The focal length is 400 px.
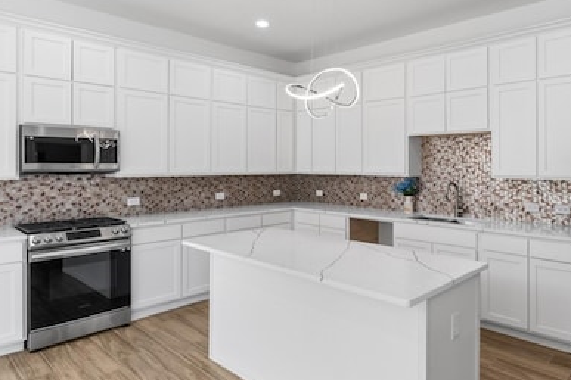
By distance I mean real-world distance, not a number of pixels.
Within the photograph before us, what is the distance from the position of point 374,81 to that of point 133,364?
373cm

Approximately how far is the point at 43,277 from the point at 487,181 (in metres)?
4.14

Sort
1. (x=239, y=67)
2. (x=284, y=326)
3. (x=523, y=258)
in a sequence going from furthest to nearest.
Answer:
(x=239, y=67)
(x=523, y=258)
(x=284, y=326)

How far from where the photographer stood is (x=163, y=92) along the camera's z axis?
4.48 m

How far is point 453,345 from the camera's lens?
6.80 ft

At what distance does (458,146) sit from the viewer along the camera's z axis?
4195 millimetres

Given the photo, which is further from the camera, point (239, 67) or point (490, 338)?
point (239, 67)

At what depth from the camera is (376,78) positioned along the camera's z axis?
4657 millimetres

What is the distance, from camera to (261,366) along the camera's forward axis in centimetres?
288

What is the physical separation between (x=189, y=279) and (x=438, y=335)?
3.12m

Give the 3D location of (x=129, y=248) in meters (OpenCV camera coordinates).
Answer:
(-1.45, 0.53, 4.05)

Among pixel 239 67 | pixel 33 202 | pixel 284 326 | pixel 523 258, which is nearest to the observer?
pixel 284 326

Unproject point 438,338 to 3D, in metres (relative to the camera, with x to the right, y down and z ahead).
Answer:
(0.78, 0.73, 1.96)

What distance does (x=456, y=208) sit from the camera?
4152 mm

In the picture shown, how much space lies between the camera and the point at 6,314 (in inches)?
137

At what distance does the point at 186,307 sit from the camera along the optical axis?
14.9 ft

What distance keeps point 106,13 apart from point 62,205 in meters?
2.03

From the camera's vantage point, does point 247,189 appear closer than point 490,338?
No

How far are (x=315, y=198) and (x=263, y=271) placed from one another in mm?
3297

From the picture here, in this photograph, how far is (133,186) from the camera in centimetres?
468

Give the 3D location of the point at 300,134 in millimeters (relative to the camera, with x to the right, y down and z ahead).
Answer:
(250, -815, 5725)

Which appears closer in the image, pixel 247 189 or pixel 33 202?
pixel 33 202

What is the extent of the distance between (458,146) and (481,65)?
3.05 feet
